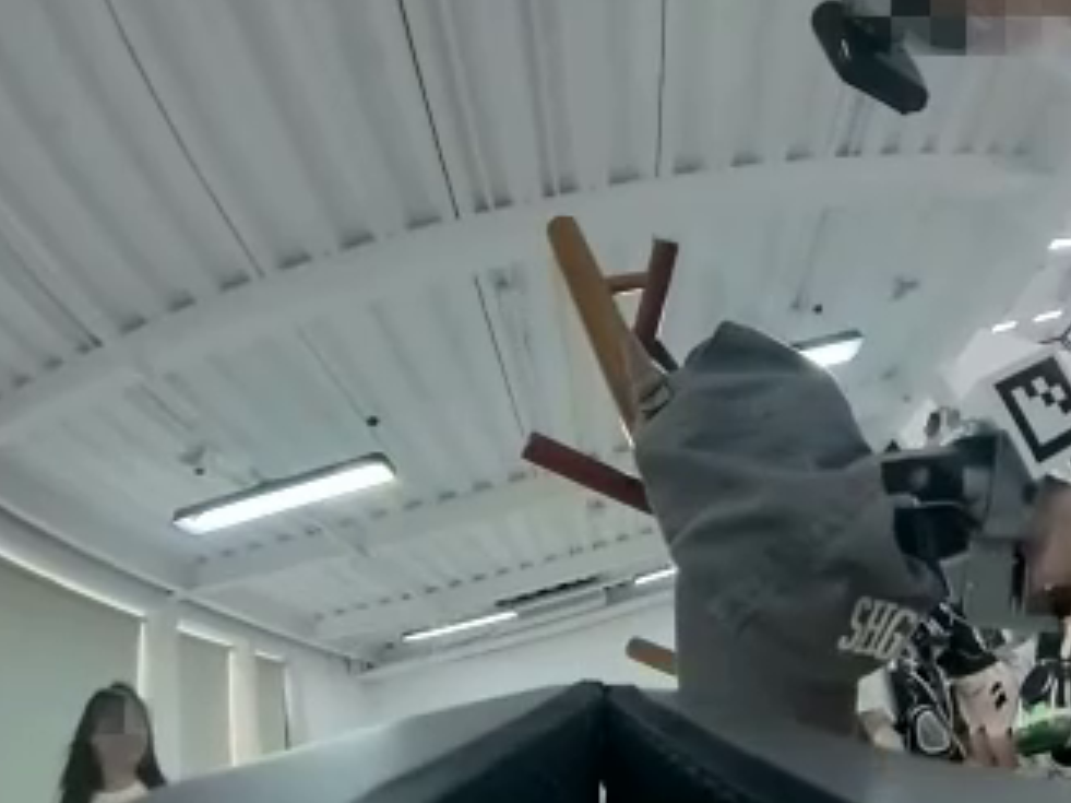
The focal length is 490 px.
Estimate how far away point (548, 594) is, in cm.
459.0
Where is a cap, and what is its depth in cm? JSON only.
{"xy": [771, 535], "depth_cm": 18.2}
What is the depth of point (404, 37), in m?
1.05
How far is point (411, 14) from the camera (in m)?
1.00
